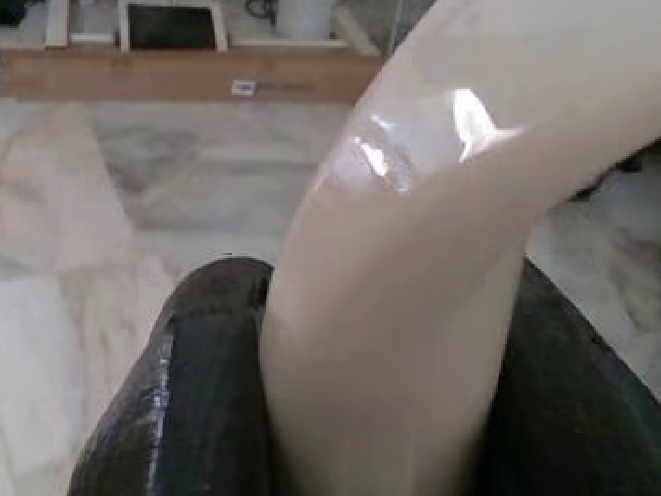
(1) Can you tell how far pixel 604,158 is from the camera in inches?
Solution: 2.9
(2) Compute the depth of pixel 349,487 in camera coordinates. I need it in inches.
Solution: 2.6
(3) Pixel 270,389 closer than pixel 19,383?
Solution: yes
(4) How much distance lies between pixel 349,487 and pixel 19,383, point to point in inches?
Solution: 39.3
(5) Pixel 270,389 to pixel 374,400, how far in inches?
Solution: 0.4
